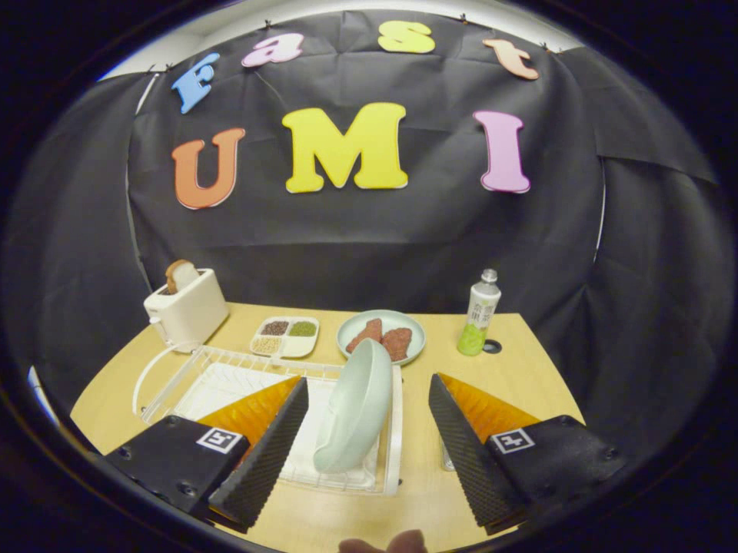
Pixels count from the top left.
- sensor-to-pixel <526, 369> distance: 40.7 cm
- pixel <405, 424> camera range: 31.9 cm
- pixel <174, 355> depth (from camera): 43.2 cm
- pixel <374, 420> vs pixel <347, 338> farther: pixel <347, 338>
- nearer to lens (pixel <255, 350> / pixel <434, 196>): pixel <255, 350>
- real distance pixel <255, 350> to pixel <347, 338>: 21.4 cm
